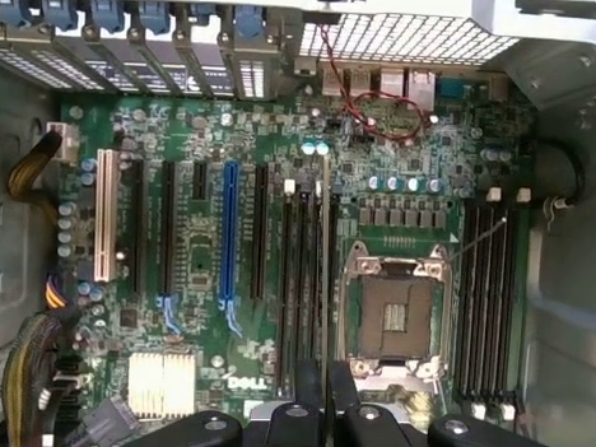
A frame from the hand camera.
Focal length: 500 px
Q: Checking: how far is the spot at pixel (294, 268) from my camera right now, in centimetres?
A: Approximately 34.2 cm.
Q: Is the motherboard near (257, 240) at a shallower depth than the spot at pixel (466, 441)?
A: no
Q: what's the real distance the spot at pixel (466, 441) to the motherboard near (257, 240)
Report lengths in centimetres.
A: Roughly 24.9 cm.
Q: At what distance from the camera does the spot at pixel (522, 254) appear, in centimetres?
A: Around 35.5 cm.
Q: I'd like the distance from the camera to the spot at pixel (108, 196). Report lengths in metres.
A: It's about 0.324 m away.
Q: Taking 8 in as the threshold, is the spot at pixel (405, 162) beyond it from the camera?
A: yes
